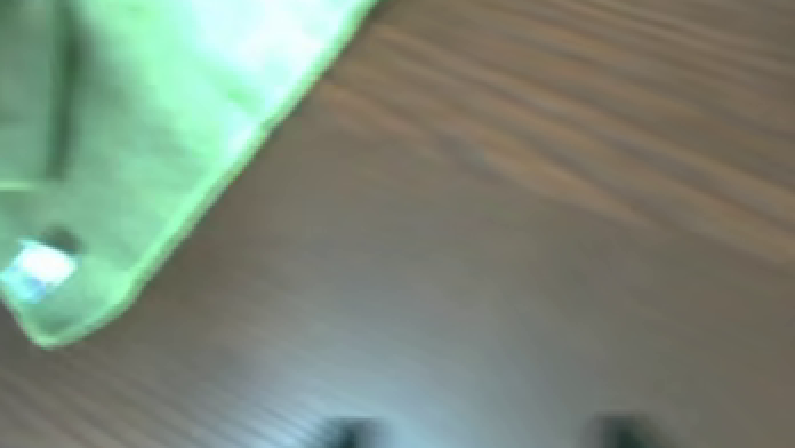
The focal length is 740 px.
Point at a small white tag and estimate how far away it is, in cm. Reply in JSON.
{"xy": [44, 264], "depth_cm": 35.7}
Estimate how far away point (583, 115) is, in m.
0.316
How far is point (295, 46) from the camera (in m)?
0.348
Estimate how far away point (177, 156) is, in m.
0.354
